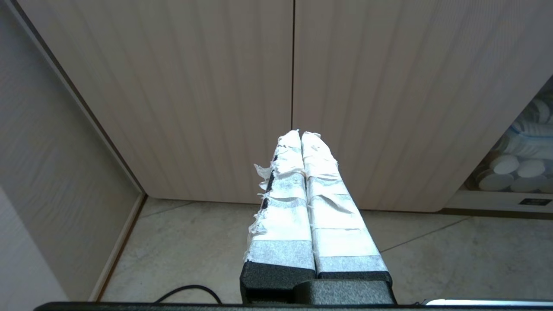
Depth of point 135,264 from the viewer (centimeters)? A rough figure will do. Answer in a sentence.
That's 76 cm.
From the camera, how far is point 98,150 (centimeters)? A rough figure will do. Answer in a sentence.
It's 69 cm away.
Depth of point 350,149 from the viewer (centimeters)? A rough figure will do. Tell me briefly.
62 cm from the camera.
